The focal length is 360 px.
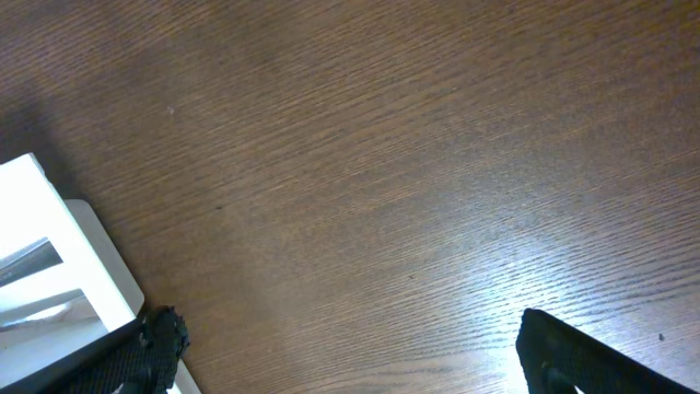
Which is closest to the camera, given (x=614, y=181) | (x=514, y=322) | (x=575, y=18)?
(x=575, y=18)

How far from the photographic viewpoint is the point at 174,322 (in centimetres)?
9.3

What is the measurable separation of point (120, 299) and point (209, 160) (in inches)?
3.64

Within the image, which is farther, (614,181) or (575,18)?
(614,181)

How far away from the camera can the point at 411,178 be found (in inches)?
8.74

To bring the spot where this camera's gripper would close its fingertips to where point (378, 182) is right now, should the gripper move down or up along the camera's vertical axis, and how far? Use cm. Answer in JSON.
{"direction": "up", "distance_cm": 4.3}

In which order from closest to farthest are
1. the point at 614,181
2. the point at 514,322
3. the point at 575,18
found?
the point at 575,18 → the point at 614,181 → the point at 514,322

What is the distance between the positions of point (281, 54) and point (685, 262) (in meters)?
0.290

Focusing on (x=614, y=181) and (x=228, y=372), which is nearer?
(x=614, y=181)

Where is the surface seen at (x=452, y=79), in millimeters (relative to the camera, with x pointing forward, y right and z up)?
(207, 62, 68)

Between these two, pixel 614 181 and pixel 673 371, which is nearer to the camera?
pixel 614 181

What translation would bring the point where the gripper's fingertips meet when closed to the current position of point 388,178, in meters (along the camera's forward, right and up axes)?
(0.128, 0.026, 0.045)

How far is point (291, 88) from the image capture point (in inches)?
8.31

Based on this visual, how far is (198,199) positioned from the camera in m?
0.229

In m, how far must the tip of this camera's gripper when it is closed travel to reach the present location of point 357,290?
0.150

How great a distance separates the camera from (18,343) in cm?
24.8

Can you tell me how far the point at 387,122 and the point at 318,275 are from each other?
11.0cm

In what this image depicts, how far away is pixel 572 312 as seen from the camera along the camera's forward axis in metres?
0.242

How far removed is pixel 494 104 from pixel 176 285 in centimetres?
23.8

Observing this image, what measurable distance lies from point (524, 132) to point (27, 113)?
0.306 meters

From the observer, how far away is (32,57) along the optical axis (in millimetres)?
210

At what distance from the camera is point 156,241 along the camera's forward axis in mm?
237

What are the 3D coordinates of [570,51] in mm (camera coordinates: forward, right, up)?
(202, 129, 83)

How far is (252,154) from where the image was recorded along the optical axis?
0.725 ft

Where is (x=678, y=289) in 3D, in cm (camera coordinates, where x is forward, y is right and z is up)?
(23.6, 22.2, -6.3)

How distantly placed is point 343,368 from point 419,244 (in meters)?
0.108

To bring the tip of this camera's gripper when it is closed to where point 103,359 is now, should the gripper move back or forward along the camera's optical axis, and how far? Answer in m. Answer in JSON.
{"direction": "back", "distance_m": 0.028}
